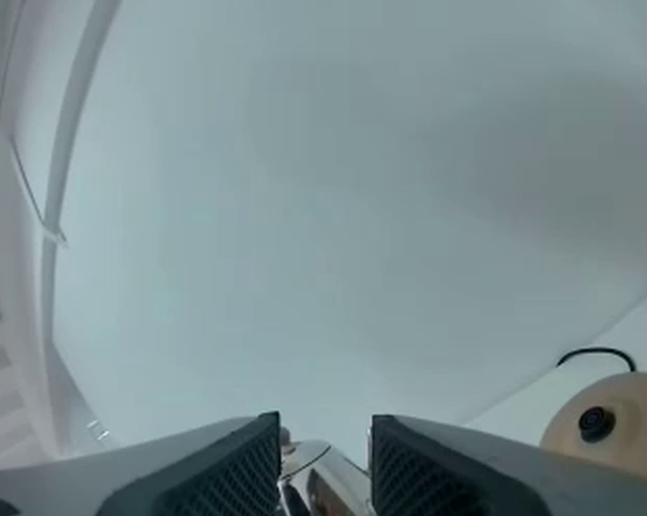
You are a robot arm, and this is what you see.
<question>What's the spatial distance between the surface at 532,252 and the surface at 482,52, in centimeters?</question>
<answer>25.6 cm</answer>
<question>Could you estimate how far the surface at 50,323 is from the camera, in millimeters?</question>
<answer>1358 mm</answer>
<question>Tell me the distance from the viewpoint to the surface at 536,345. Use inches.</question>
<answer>14.2 in</answer>
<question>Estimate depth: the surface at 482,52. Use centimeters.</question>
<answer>31.9 cm</answer>
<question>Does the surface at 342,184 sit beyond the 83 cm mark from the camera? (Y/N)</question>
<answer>N</answer>
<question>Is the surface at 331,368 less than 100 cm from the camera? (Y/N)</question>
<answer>Y</answer>
